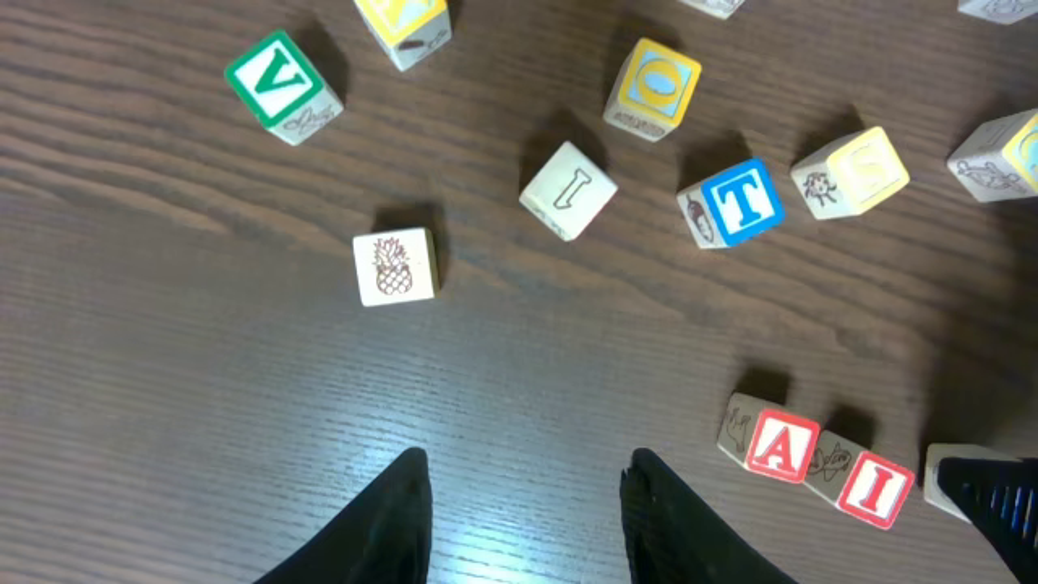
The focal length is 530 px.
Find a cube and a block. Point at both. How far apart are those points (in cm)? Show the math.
Cube: at (571, 188), depth ≈ 22.4 cm
Block: at (286, 94), depth ≈ 21.3 cm
Difference in the image plane ≈ 12.3 cm
Depth difference = 22.4 − 21.3 = 1.1 cm
Distance = √(difference in the image plane² + depth difference²) = √(12.3² + 1.1²) = 12.3 cm
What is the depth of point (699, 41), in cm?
25.4
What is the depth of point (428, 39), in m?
0.232
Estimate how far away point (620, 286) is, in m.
0.258
